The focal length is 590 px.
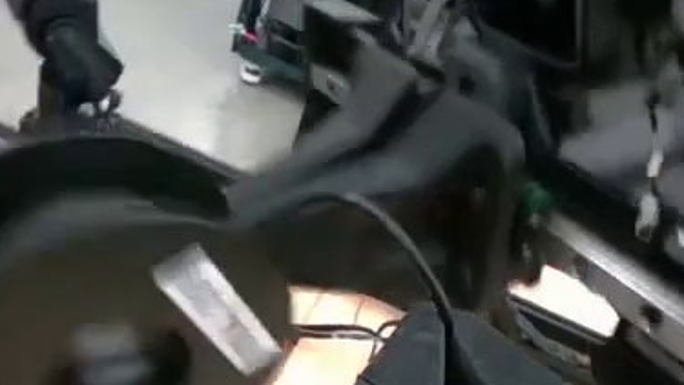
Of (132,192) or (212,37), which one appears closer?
(132,192)

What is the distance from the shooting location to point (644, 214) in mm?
125

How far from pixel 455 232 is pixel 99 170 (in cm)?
8.3

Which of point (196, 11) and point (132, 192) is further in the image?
point (196, 11)

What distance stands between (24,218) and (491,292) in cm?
10.7

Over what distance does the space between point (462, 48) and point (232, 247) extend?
0.274ft

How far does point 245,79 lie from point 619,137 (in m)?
2.49

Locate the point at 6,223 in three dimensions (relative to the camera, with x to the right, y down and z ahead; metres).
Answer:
(-0.061, 0.006, 0.113)

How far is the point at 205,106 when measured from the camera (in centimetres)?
230.9

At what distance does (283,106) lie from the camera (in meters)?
2.50

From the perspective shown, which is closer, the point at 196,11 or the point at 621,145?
the point at 621,145

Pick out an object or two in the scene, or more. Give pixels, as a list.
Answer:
- round disc (77, 338)

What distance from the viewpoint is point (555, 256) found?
0.472ft

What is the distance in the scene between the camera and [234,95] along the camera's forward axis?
8.030ft

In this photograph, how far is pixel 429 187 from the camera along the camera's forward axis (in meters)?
0.14

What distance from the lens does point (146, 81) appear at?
91.55 inches

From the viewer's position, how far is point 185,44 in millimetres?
2684

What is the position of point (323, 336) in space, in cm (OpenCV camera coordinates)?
(-1.4, 12.1, 48.9)
